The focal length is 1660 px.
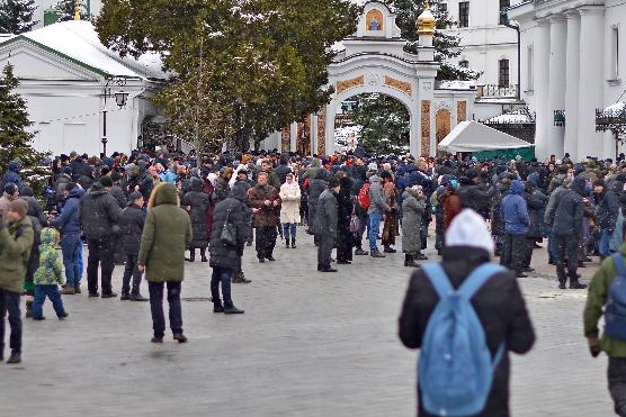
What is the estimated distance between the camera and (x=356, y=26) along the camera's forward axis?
68.5 m

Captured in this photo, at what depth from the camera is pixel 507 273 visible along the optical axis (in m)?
7.66

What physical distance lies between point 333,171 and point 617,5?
2938 cm

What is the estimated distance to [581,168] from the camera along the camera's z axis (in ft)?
105

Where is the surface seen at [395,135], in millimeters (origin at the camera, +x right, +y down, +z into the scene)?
(3760, -3332, 75755)

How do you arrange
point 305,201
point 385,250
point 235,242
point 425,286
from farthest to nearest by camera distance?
1. point 305,201
2. point 385,250
3. point 235,242
4. point 425,286

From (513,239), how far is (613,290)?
53.2 feet

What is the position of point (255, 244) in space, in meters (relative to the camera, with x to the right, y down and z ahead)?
(-1.20, 0.75, 34.29)

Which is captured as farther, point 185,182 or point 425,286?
point 185,182

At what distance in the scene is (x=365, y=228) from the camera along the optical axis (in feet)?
119

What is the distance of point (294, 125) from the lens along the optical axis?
6997 cm

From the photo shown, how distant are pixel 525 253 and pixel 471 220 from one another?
1997 cm

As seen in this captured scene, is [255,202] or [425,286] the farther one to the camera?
[255,202]

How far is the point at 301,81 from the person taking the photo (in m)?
57.5

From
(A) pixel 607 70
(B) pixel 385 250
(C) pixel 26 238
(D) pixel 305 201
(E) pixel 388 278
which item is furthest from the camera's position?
(A) pixel 607 70

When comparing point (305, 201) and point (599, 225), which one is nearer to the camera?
point (599, 225)

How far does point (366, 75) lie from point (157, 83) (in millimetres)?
8506

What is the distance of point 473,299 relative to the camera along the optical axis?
7.57 meters

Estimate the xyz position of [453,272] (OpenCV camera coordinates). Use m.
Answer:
(0.64, 0.29, 7.64)

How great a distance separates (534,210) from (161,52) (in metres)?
34.5

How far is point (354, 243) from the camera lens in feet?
104

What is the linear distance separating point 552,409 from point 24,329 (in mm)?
7850

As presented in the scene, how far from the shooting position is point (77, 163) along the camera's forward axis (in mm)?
36948
